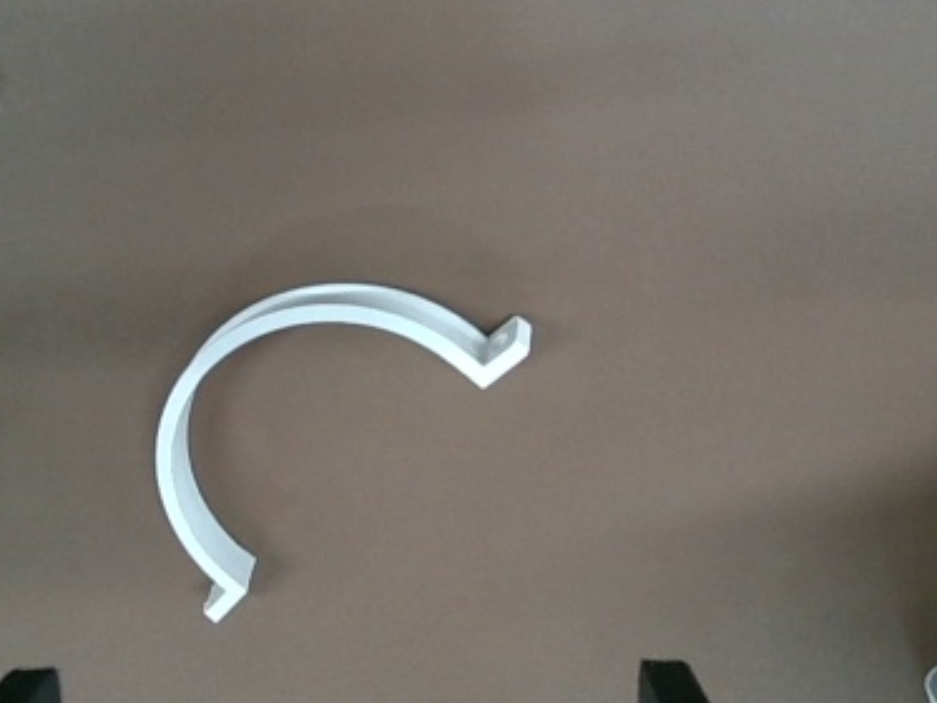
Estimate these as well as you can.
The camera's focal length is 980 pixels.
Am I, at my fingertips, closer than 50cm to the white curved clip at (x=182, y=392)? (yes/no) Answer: Yes
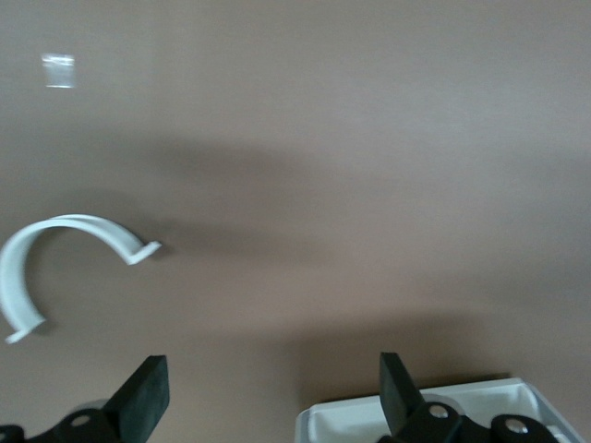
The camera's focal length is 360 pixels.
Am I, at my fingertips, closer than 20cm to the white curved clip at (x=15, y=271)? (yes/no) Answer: No
